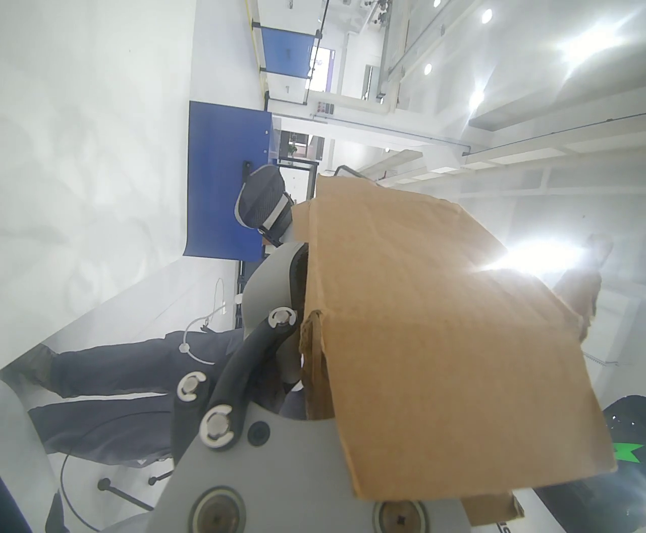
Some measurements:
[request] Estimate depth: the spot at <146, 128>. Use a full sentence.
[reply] The distance between the lens and the spot at <146, 128> is 14.5 in.
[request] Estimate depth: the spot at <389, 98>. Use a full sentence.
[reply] The distance between the lens and the spot at <389, 98> is 213.2 in.
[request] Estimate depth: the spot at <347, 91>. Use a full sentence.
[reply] The distance between the lens and the spot at <347, 91> is 224.6 in.
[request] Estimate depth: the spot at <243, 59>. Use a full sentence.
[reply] The distance between the lens and the spot at <243, 59> is 129.9 in.
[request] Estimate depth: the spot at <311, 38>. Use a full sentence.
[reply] The distance between the lens and the spot at <311, 38> is 140.7 in.
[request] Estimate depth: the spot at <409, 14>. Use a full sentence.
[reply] The distance between the lens and the spot at <409, 14> is 178.6 in.
